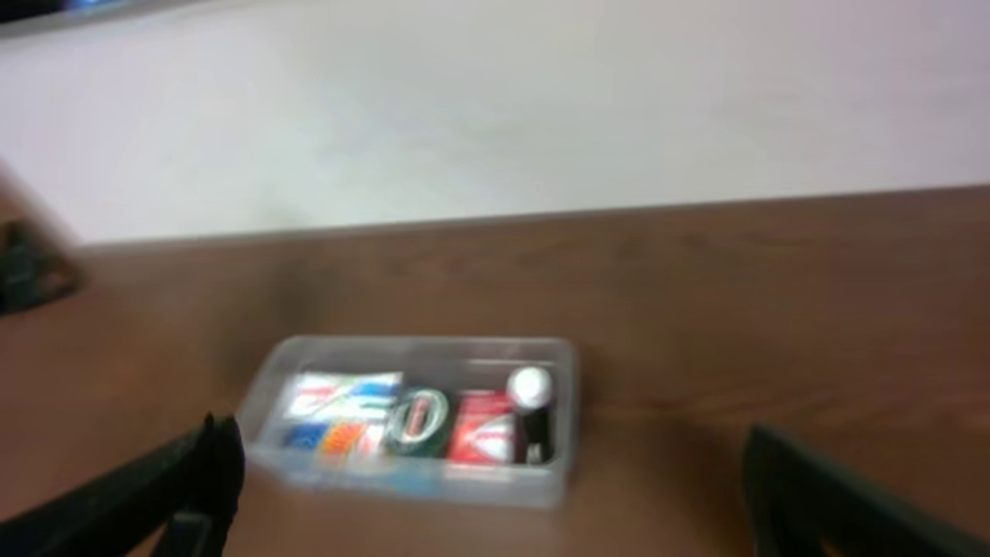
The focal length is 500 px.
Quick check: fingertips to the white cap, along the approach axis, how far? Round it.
roughly 27 centimeters

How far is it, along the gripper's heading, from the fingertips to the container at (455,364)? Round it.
roughly 36 centimeters

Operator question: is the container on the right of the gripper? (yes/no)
no

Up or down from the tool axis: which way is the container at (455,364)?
down

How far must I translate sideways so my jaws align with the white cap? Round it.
right: 3 centimeters

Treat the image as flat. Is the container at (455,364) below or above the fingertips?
above

